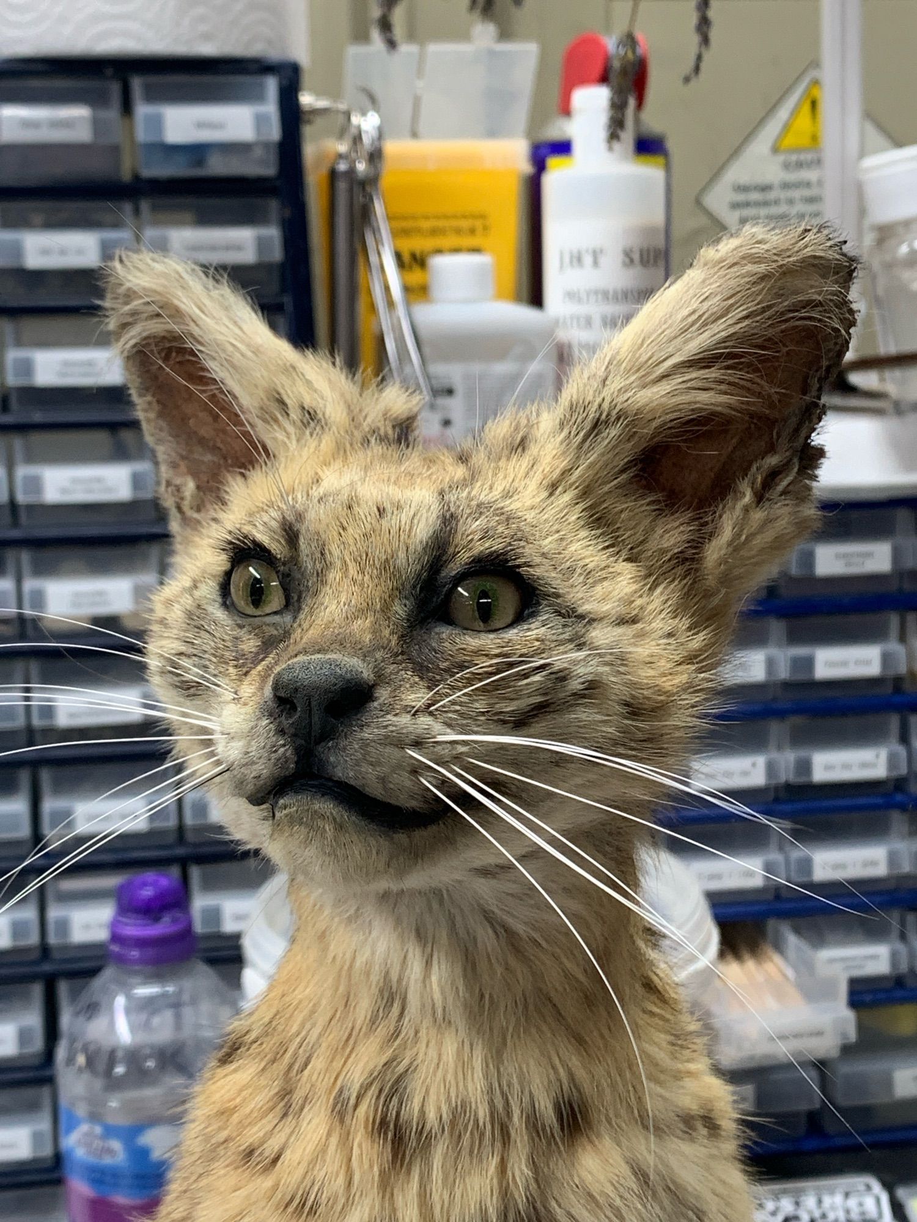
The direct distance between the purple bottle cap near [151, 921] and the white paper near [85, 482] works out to 17.2 centimeters.
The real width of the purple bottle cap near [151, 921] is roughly 3.5 centimeters.
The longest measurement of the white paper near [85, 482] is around 4.4 centimeters.
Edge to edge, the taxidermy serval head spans 20.6 centimeters.
